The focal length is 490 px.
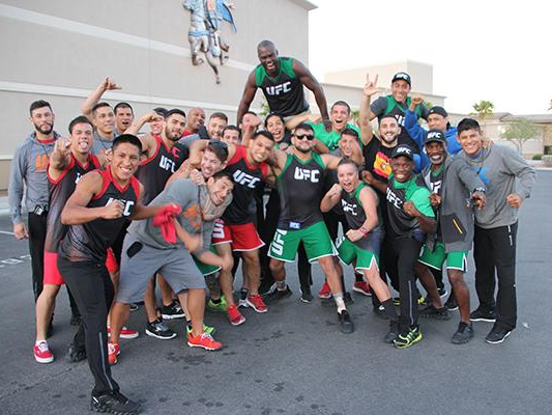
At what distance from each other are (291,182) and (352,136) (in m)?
0.80

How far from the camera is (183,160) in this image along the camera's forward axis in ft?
16.1

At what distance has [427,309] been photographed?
5.03 m

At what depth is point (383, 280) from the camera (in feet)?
16.7

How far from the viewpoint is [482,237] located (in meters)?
4.50

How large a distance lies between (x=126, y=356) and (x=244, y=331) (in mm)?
1113

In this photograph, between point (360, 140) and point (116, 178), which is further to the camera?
point (360, 140)

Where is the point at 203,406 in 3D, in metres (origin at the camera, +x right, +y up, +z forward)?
(-0.47, -1.29, 3.19)

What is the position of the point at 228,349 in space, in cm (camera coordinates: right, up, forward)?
(-41, -120, 417)

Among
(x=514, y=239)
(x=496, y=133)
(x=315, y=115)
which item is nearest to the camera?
(x=514, y=239)

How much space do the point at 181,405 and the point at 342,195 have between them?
2468 millimetres

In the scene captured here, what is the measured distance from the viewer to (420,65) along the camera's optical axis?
5949cm

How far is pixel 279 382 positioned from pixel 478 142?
265cm

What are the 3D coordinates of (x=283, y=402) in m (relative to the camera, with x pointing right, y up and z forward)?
(0.05, -1.29, 3.25)

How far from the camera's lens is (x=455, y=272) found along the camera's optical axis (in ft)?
14.2

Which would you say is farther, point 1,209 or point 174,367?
point 1,209

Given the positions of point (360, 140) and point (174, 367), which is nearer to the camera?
point (174, 367)

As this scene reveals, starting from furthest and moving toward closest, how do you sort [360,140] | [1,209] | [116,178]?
[1,209], [360,140], [116,178]

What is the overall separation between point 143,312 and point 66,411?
6.50ft

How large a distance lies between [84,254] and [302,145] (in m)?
2.40

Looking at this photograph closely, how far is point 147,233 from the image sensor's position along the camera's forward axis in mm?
3954

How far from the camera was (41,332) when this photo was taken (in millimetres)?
3943

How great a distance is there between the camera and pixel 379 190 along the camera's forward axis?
5.17 m
